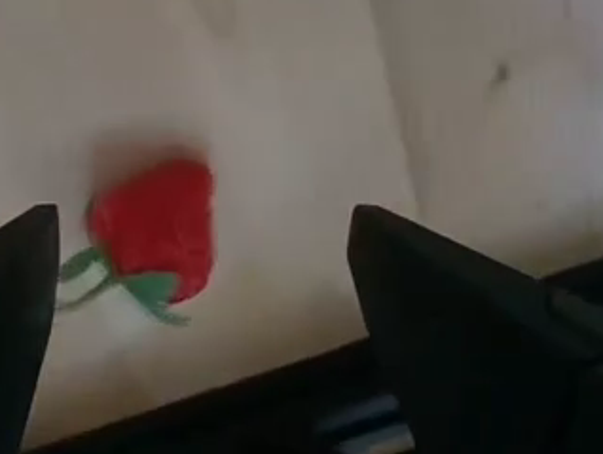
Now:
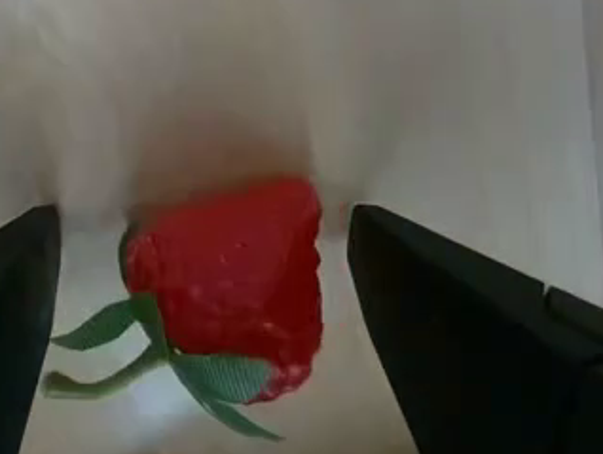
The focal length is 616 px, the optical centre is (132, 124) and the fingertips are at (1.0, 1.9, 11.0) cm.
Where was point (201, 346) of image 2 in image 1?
[138, 269]
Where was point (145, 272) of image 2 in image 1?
[102, 228]
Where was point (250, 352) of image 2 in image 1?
[165, 267]
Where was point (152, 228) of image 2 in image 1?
[105, 199]
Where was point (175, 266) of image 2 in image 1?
[119, 220]
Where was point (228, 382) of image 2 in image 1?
[156, 291]
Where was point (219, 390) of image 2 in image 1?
[150, 296]
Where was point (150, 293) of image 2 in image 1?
[106, 241]
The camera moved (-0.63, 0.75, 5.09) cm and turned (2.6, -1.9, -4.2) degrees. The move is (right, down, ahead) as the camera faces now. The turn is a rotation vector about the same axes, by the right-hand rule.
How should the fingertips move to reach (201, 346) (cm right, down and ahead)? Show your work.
In image 1: (138, 269)
Lens distortion: small
Corrected for the turn = (138, 269) rotated by (-2.6, 1.9, 4.2) degrees = (147, 300)
Shift in x = 147 - 201 = -54 px
Pixels from centre = 147 - 132 = 15 px
Depth = (focal length · move right - pixels from centre · move ahead) / shift = (616 · (-0.63) - 15 · 5.09) / (-54) = (-388.08 - 76.35) / (-54) = -464.43 / (-54) = 8.6 cm
Right of the camera = (x - centre x) · depth / focal length = (201 - 132) · 8.6 / 616 = 1.0 cm
Down from the camera = (y - centre y) · depth / focal length = (346 - 124) · 8.6 / 616 = 3.1 cm
From the fingertips = (right, down, depth) - fingertips = (1.0, 3.1, 8.6) - (1.0, 1.9, 11.0) = (0.0, 1.2, -2.4) cm
Is that point where the fingertips would close? maybe
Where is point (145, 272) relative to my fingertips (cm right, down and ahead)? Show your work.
In image 1: (102, 228)
Lens distortion: small
Corrected for the turn = (102, 228) rotated by (-2.6, 1.9, 4.2) degrees = (114, 255)
Shift in x = 114 - 145 = -31 px
Pixels from centre = 114 - 132 = -18 px
Depth = (focal length · move right - pixels from centre · move ahead) / shift = (616 · (-0.63) - (-18) · 5.09) / (-31) = (-388.08 - (-91.62)) / (-31) = -296.46 / (-31) = 9.6 cm
Right of the camera = (x - centre x) · depth / focal length = (145 - 132) · 9.6 / 616 = 0.2 cm
Down from the camera = (y - centre y) · depth / focal length = (272 - 124) · 9.6 / 616 = 2.3 cm
From the fingertips = (right, down, depth) - fingertips = (0.2, 2.3, 9.6) - (1.0, 1.9, 11.0) = (-0.8, 0.4, -1.4) cm
Is that point where the fingertips would close? yes
